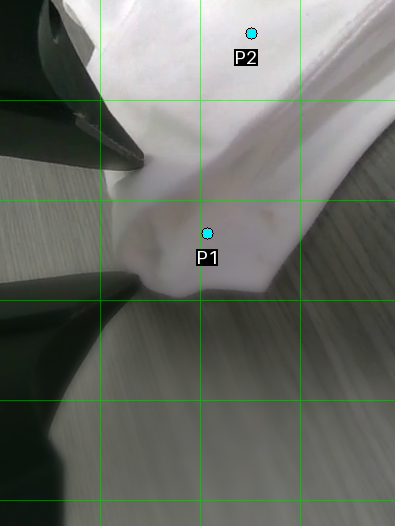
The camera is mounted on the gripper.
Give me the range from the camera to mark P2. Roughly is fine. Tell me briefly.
Looks like 5 inches.
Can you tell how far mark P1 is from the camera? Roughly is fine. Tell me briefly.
5 inches from the camera.
